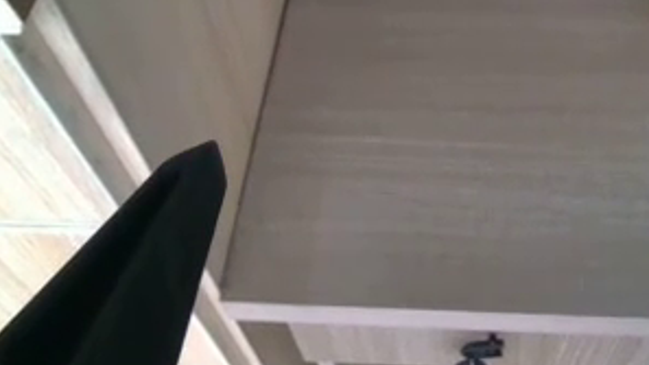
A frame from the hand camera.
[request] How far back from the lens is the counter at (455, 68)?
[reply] Approximately 54.2 centimetres.
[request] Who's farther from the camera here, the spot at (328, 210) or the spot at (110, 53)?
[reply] It's the spot at (328, 210).
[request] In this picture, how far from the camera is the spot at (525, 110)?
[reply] Close to 51.3 centimetres.
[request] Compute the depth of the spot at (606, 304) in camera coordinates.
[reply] It's roughly 42.2 centimetres from the lens.
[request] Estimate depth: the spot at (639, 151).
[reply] About 48.2 centimetres.
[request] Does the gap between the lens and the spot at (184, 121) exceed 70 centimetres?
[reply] No.
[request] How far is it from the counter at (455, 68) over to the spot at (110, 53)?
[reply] About 30.0 centimetres.
